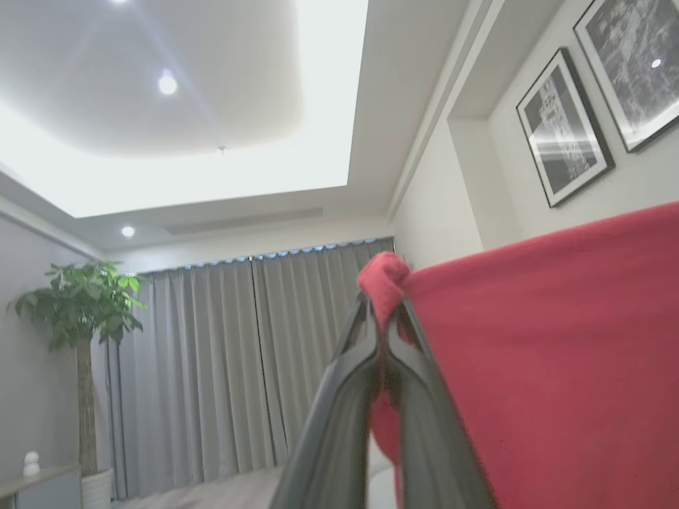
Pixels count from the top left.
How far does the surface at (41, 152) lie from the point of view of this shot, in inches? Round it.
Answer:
Looks like 99in.
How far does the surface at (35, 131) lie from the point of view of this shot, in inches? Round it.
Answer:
Looks like 92in.
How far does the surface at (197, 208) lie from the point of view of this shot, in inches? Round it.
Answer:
Looks like 132in.
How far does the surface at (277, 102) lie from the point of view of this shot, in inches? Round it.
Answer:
Looks like 94in.
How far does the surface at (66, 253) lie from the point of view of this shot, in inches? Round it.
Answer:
Looks like 128in.
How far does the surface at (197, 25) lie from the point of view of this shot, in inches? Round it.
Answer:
Looks like 73in.
